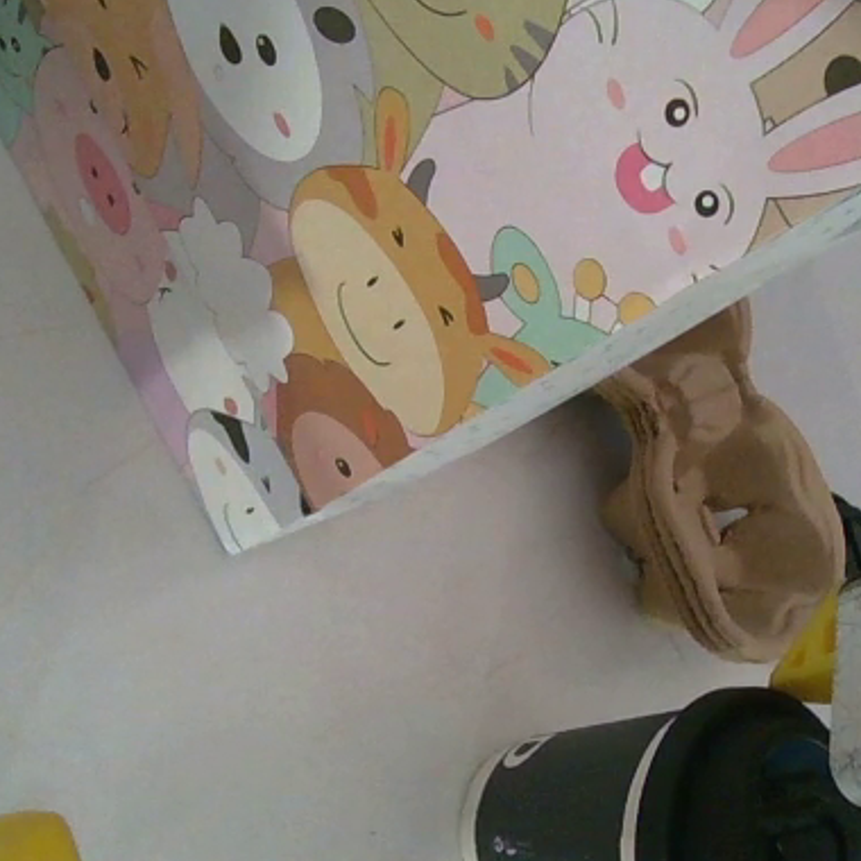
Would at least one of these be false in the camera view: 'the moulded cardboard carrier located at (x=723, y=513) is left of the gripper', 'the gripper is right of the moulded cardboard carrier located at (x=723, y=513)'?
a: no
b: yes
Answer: b
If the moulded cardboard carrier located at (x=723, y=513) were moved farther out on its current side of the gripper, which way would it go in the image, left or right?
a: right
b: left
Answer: a
